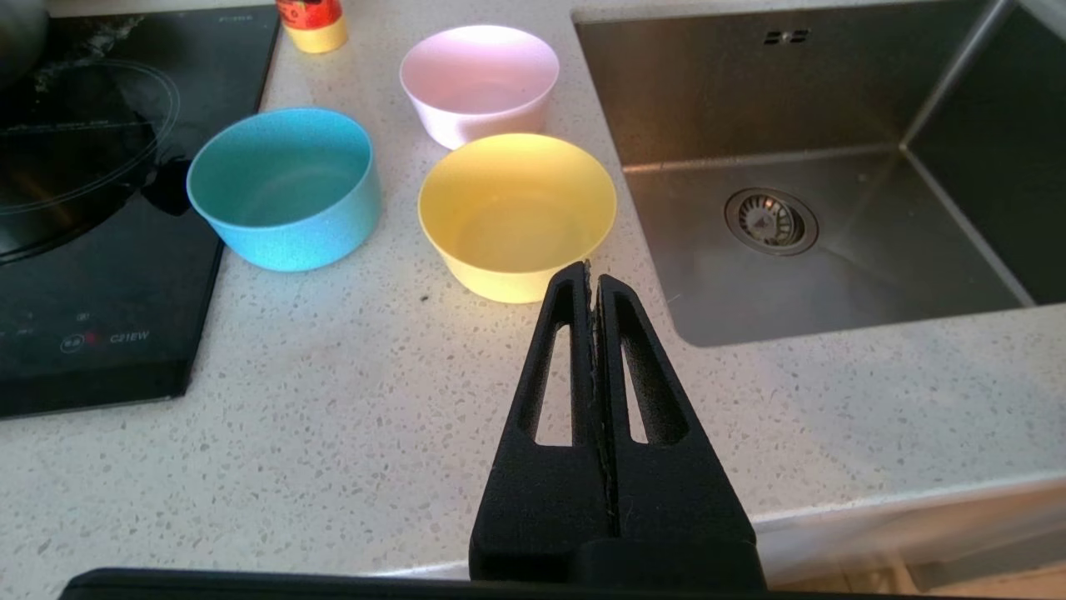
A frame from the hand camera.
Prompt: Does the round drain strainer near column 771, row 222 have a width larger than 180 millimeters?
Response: no

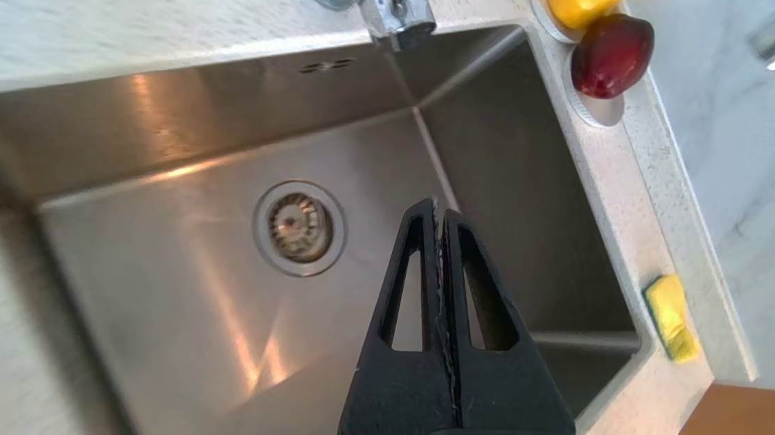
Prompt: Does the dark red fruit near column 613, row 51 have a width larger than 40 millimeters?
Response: yes

